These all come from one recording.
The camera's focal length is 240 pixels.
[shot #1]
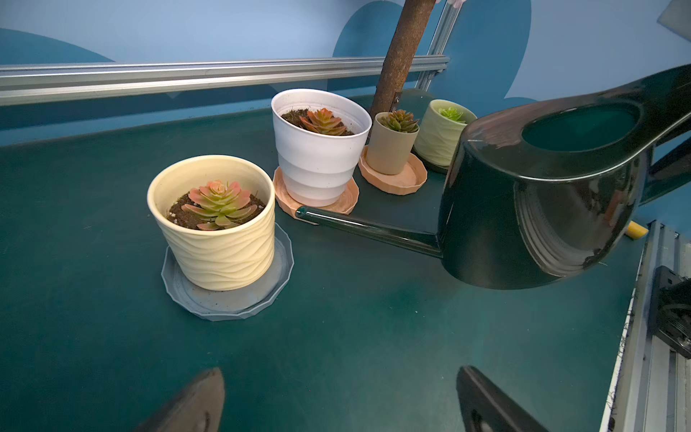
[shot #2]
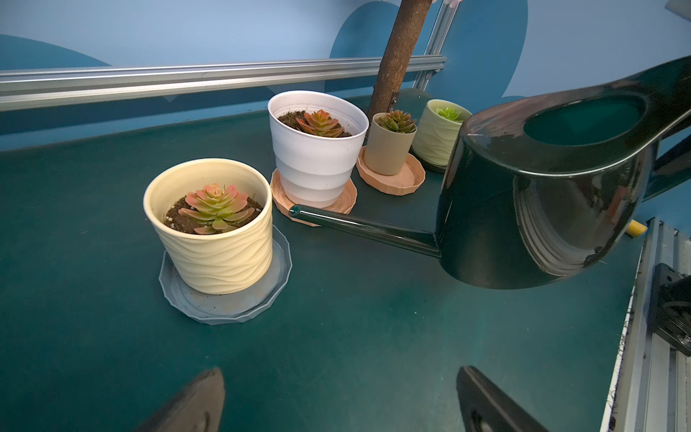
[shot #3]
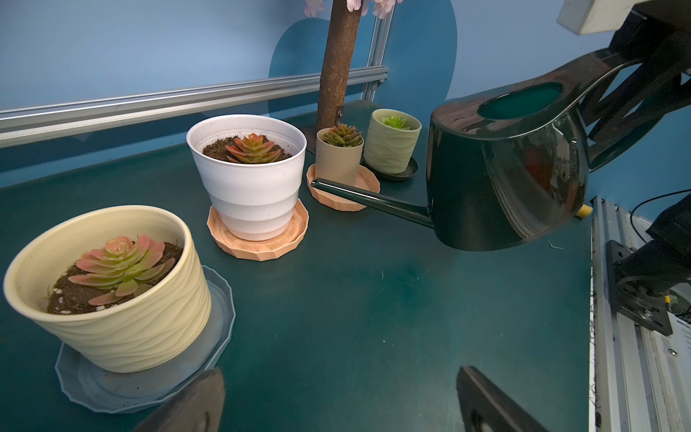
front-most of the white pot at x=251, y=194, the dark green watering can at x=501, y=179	dark green watering can
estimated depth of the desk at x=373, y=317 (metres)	0.288
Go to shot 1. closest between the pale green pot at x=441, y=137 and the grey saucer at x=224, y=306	grey saucer
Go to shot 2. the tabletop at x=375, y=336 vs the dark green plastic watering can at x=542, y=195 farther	tabletop
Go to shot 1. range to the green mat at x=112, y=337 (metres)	0.220
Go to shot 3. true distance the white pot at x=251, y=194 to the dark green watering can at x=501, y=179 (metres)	0.243
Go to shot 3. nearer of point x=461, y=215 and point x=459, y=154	point x=459, y=154
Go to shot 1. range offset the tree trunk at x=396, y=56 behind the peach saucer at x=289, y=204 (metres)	0.109
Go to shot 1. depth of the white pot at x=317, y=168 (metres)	0.305
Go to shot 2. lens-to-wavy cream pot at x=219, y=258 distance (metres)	0.214
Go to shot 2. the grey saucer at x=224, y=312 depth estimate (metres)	0.249
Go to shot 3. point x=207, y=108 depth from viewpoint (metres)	0.434
